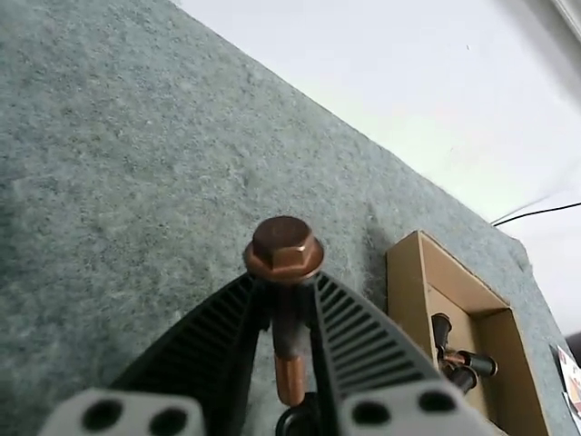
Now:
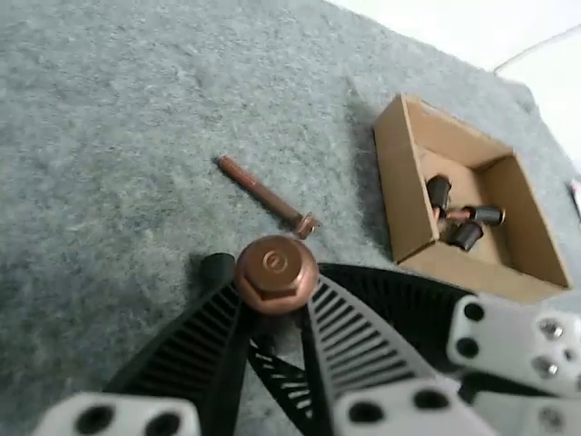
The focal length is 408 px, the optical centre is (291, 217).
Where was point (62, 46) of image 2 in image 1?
[140, 126]
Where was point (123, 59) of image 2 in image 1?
[187, 148]
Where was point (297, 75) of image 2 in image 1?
[327, 193]
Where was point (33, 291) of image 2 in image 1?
[59, 349]
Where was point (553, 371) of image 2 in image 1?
out of view
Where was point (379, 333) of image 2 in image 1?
on the gripper
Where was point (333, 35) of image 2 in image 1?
[362, 164]
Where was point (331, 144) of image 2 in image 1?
[348, 263]
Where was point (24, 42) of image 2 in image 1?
[109, 115]
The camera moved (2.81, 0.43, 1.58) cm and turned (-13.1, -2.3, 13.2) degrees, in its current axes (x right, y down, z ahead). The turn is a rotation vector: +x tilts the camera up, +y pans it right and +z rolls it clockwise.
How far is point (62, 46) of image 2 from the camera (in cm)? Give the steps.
Same point in image 1: (140, 126)
Lens distortion: small
Without the rotation = (140, 126) rotated by (13.1, 2.3, -13.2) degrees = (120, 63)
Parallax in x = 120 - 62 = 58 px
Pixels from centre = 120 - 291 = -171 px
Depth = (focal length · move right - pixels from centre · move ahead) / parallax = (408 · 2.81 - (-171) · 1.58) / 58 = (1146.48 - (-270.18)) / 58 = 1416.66 / 58 = 24.4 cm
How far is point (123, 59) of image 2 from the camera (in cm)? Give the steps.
Same point in image 1: (187, 148)
Lens distortion: small
Without the rotation = (187, 148) rotated by (13.1, 2.3, -13.2) degrees = (174, 74)
Parallax in x = 174 - 123 = 51 px
Pixels from centre = 174 - 291 = -117 px
Depth = (focal length · move right - pixels from centre · move ahead) / parallax = (408 · 2.81 - (-117) · 1.58) / 51 = (1146.48 - (-184.86)) / 51 = 1331.34 / 51 = 26.1 cm
